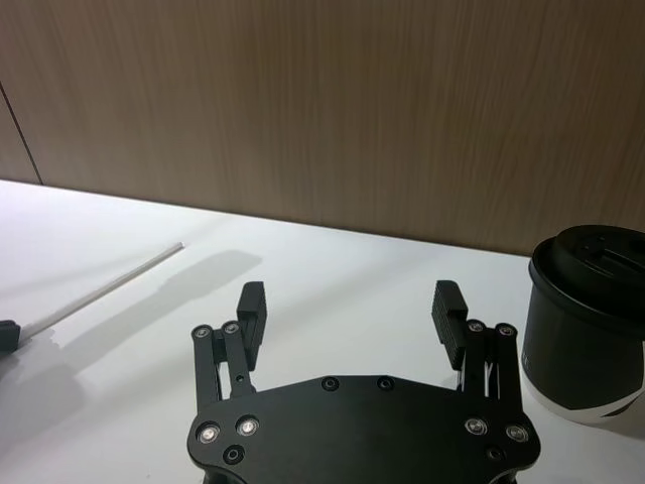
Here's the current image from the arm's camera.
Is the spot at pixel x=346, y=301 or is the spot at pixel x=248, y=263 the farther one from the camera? The spot at pixel x=248, y=263.
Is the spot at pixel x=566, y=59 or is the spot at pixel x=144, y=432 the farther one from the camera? The spot at pixel x=566, y=59.
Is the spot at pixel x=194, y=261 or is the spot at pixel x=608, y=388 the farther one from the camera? The spot at pixel x=194, y=261.
